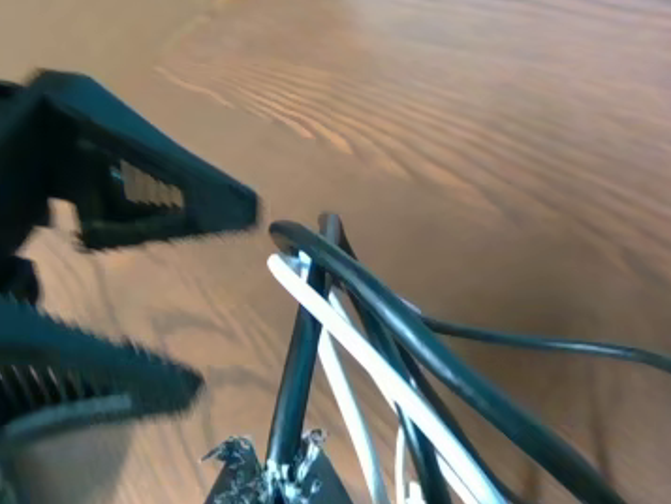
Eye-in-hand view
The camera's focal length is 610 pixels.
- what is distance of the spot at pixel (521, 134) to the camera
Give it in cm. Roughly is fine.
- About 46 centimeters from the camera.
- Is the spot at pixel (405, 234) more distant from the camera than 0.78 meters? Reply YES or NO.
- NO.
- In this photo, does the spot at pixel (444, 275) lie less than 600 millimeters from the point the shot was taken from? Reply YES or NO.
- YES.
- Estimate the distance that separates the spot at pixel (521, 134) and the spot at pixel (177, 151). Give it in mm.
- Estimated: 328 millimeters.
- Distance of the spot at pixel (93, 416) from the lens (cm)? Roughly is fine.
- About 16 centimeters.
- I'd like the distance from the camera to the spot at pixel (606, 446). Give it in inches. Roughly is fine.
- 12 inches.
